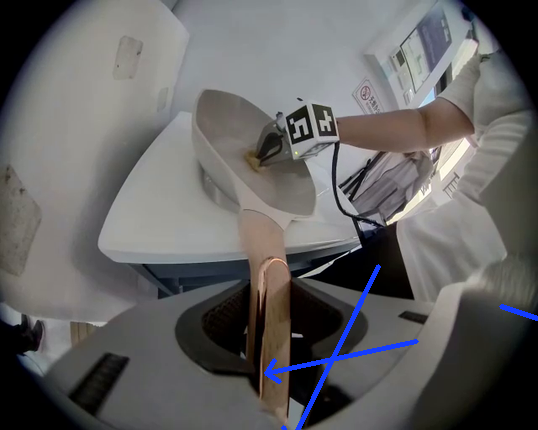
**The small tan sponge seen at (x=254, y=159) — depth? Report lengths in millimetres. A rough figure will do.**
312 mm

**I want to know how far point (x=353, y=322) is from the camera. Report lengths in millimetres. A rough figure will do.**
43 mm

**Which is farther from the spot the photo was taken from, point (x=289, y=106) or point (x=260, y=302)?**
point (x=289, y=106)

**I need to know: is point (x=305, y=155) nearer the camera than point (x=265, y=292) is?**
no

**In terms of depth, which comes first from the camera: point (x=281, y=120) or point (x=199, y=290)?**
point (x=199, y=290)

